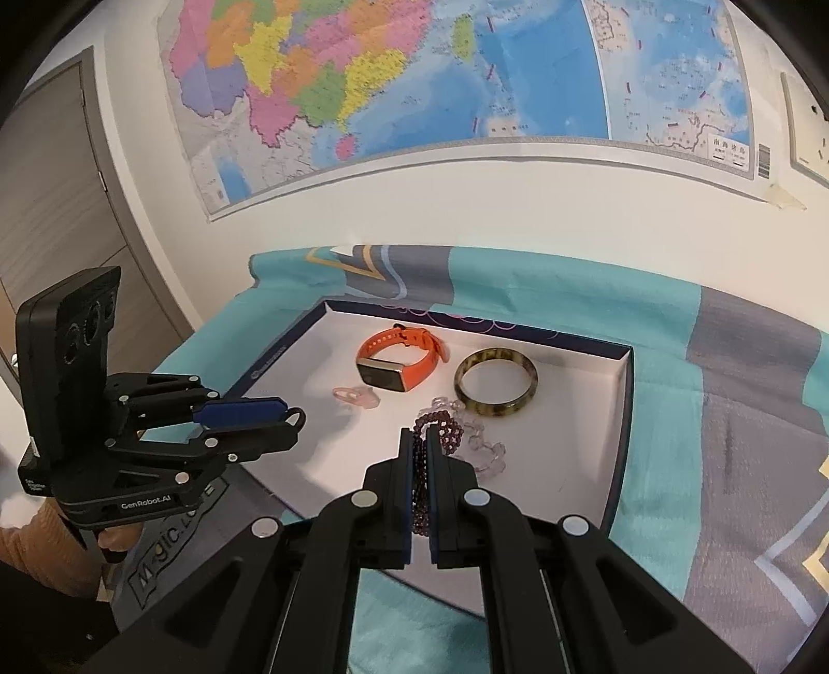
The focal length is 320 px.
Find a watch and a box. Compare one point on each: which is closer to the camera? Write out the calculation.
Watch: pixel (378, 373), depth ≈ 23.9 cm
Box: pixel (565, 443), depth ≈ 18.0 cm
Comparison: 18.0 < 23.9
Closer: box
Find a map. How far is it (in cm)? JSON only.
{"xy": [433, 92], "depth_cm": 21.5}
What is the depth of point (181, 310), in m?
1.139
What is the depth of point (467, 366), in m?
0.243
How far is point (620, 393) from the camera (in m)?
0.184
